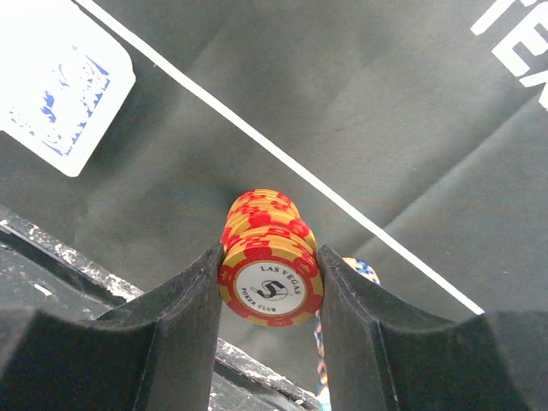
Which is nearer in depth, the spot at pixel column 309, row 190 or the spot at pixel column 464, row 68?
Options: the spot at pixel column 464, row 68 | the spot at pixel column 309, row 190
the spot at pixel column 464, row 68
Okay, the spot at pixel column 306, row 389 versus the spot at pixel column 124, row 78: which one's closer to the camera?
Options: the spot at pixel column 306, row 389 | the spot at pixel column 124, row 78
the spot at pixel column 124, row 78
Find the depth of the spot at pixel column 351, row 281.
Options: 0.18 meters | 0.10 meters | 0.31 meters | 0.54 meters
0.10 meters
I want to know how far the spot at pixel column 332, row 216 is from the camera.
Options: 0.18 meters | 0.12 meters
0.18 meters
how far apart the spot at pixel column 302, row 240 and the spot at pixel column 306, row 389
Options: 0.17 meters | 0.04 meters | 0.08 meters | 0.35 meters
0.17 meters
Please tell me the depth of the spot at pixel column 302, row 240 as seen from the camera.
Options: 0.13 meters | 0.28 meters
0.13 meters
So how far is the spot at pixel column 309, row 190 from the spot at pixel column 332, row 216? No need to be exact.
0.02 meters.
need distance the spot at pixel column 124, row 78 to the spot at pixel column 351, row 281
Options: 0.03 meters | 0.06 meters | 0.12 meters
0.12 meters
